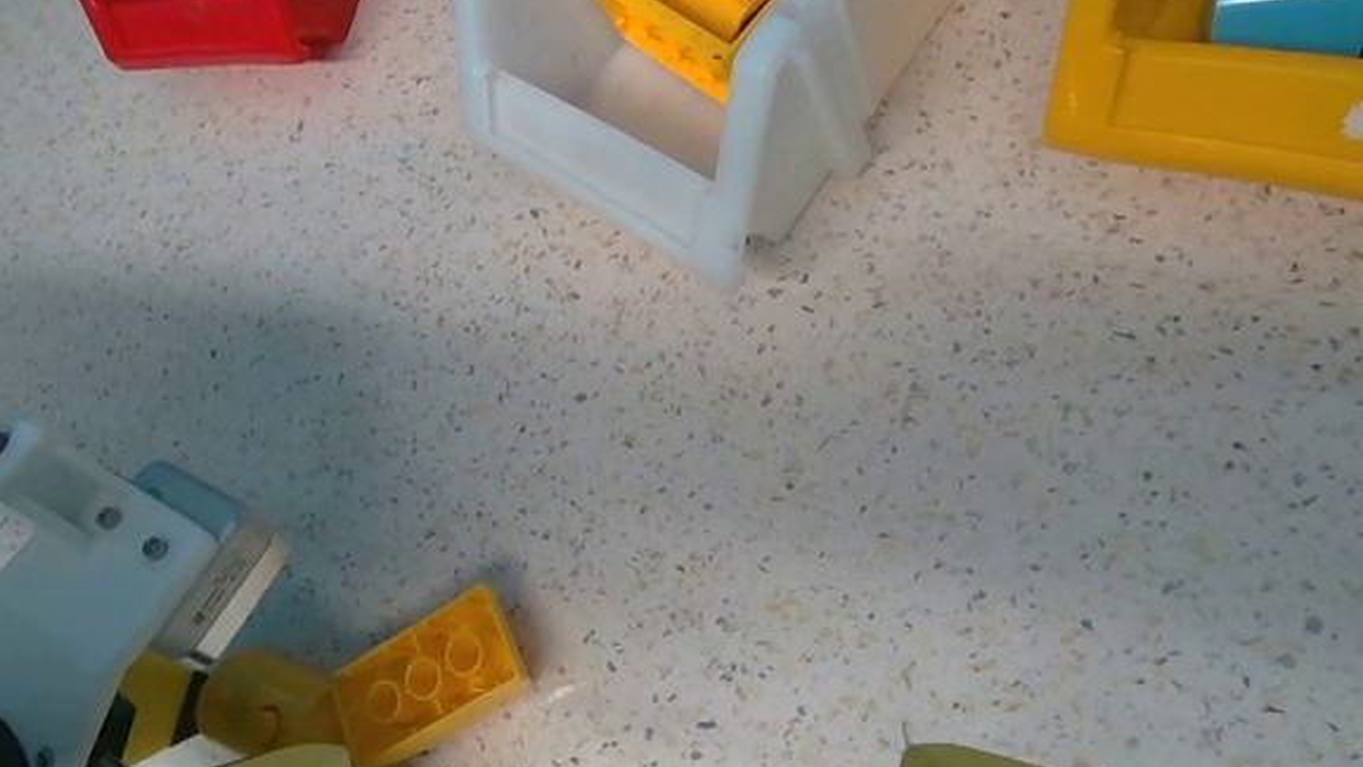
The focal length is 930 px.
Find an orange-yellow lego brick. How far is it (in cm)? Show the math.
Location: (450, 668)
Edges: (398, 634), (454, 733)
Apparent size = √((454 − 398)² + (733 − 634)²) = 114 px
Real size ≈ 3.5 cm
Depth = focal length × real size ÷ apparent size = 930 × 3.5 ÷ 114 = 28.6 cm
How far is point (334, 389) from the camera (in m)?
0.353
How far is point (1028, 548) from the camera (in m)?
0.239
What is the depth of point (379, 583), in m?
0.322
